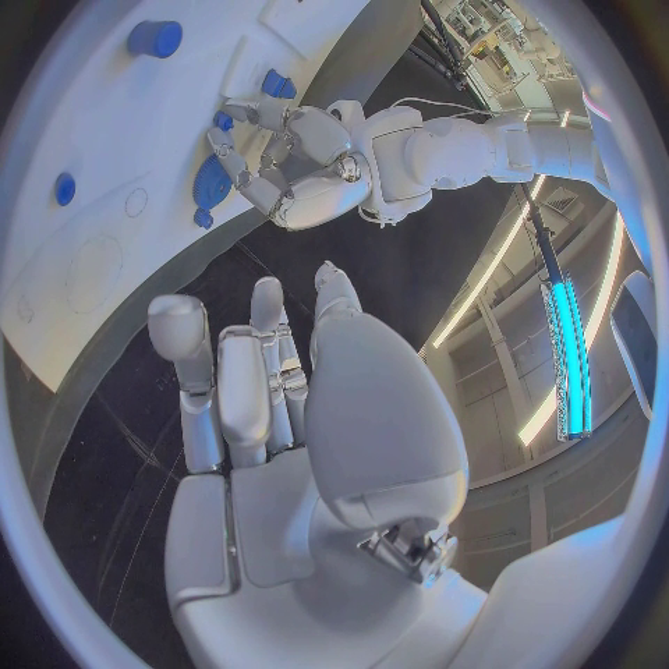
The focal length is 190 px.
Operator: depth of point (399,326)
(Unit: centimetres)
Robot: 116.0
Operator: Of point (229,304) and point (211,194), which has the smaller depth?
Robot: point (211,194)
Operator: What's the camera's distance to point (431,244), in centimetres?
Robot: 84.0
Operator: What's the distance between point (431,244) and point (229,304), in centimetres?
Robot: 101.4
